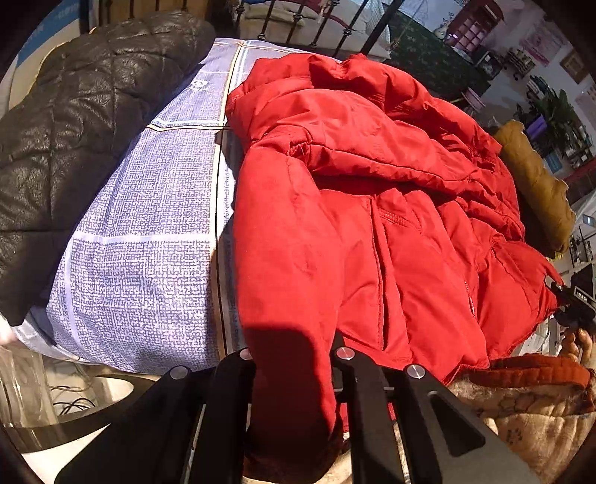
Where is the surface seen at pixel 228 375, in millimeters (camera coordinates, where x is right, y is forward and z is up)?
(-26, 75, -47)

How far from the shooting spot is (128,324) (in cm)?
10.6

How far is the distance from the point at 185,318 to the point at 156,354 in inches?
1.24

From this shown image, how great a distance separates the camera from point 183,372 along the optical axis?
0.07 metres

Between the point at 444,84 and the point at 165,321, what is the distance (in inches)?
137.86

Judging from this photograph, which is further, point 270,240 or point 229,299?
point 229,299

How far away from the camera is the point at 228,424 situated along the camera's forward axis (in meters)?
0.05

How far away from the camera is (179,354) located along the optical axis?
0.11m

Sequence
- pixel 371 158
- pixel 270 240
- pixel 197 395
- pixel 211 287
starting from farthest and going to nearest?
pixel 371 158, pixel 211 287, pixel 270 240, pixel 197 395

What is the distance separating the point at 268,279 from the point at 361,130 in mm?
158

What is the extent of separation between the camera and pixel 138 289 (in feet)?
0.38

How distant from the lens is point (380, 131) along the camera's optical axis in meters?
0.19

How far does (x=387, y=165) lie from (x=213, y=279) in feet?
0.58

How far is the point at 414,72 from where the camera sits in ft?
6.03

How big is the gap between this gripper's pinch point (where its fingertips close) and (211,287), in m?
0.05

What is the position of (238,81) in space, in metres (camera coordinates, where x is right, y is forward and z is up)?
(-0.087, 0.266, 0.252)

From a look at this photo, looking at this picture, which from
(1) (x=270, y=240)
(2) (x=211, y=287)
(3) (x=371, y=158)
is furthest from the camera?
(3) (x=371, y=158)

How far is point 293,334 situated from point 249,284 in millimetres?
27

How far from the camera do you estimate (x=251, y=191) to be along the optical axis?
117mm

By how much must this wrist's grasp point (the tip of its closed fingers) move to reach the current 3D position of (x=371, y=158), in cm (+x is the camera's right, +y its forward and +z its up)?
(6.5, 4.9, 11.5)

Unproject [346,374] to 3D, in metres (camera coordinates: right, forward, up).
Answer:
(0.020, 0.081, -0.050)

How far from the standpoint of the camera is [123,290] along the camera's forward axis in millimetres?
111

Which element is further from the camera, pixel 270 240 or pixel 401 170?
pixel 401 170

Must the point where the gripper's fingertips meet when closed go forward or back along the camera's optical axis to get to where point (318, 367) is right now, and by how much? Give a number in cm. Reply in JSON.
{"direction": "back", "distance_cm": 5.5}

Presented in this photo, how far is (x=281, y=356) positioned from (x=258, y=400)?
21 millimetres

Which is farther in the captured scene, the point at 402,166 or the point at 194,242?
the point at 402,166

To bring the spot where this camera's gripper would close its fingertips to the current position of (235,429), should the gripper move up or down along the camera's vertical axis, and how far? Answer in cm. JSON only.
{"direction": "down", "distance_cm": 2.0}
